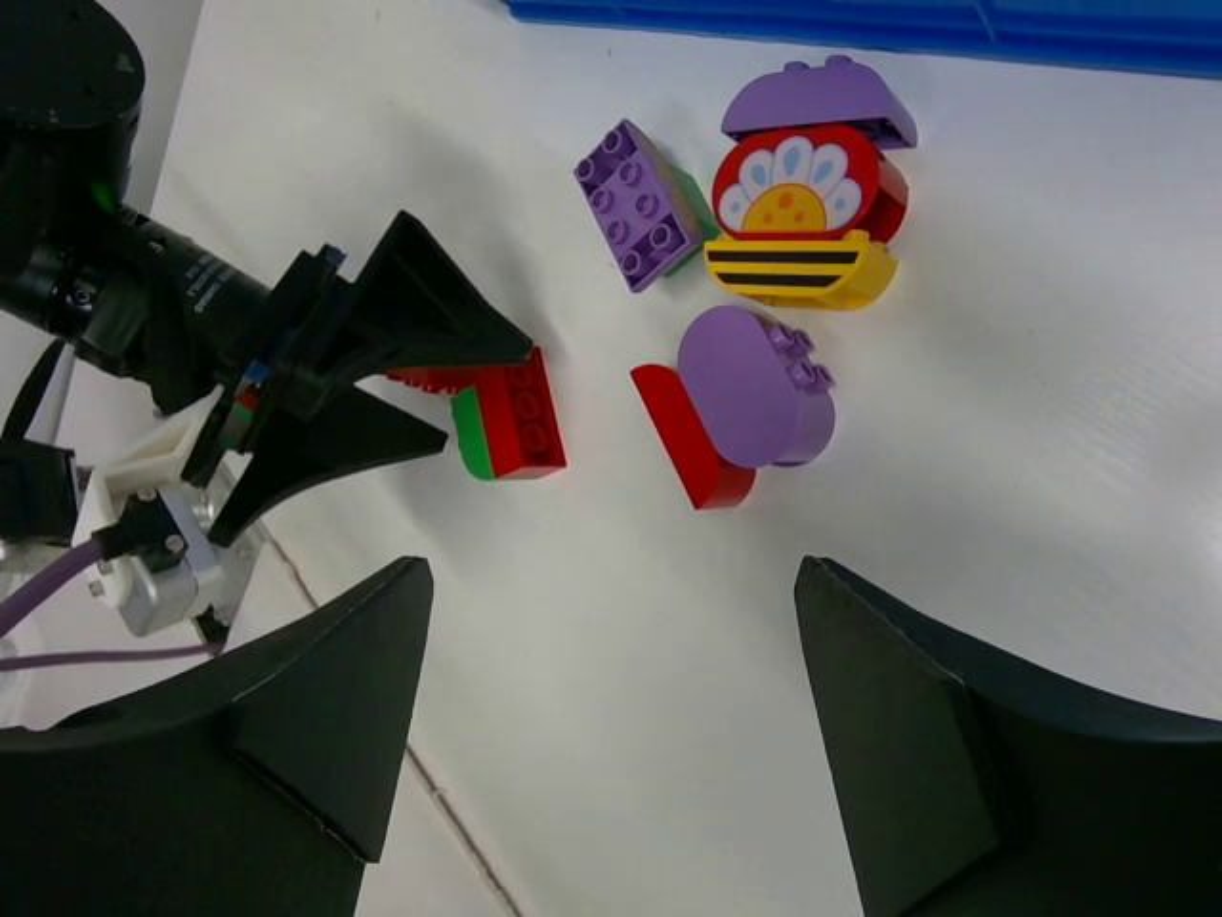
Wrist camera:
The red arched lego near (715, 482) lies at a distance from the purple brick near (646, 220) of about 10 cm.
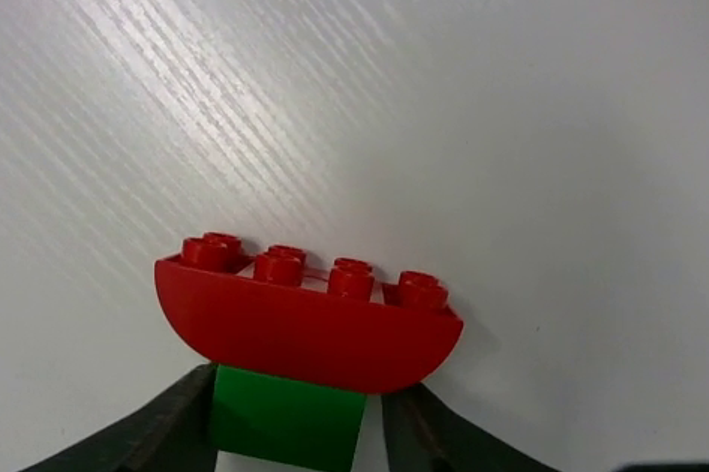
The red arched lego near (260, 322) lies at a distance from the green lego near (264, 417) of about 2 cm.
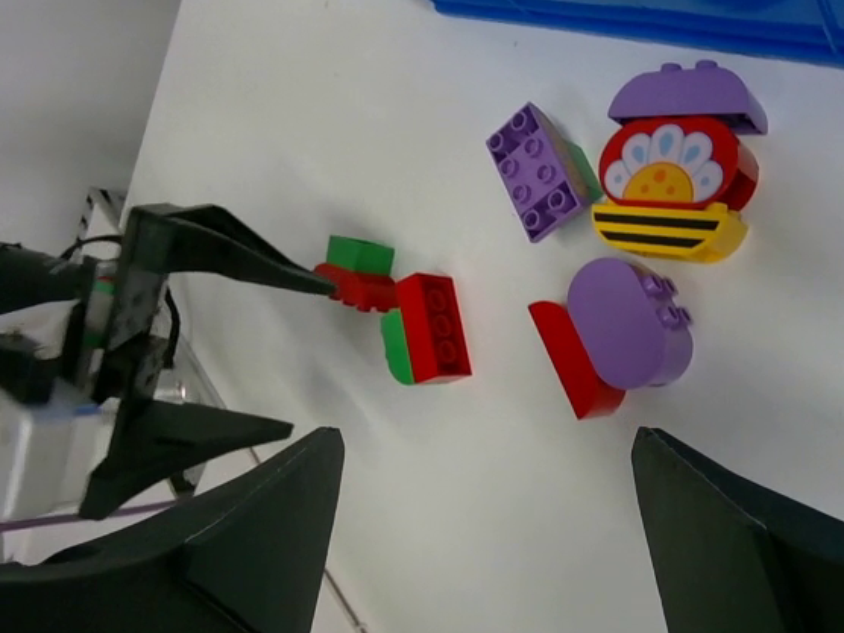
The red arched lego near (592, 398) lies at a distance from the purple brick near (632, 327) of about 4 cm.
